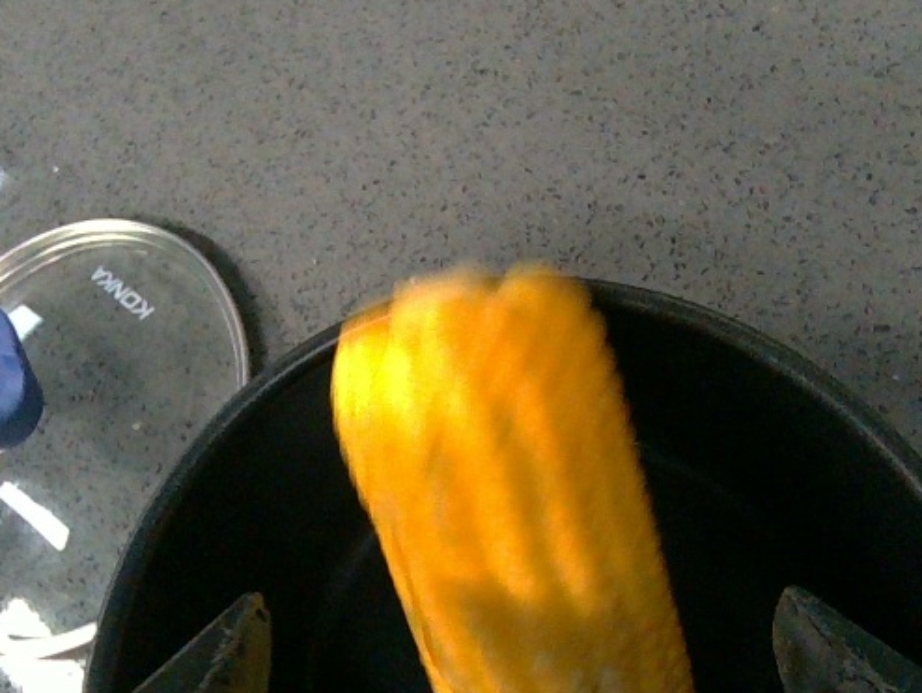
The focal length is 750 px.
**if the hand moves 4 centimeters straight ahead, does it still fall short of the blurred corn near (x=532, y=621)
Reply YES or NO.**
NO

